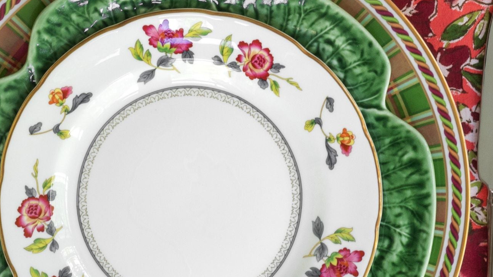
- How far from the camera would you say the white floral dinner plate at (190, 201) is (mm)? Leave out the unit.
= 526
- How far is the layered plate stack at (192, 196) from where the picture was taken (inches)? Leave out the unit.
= 20.7
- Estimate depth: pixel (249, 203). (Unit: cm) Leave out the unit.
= 52.5
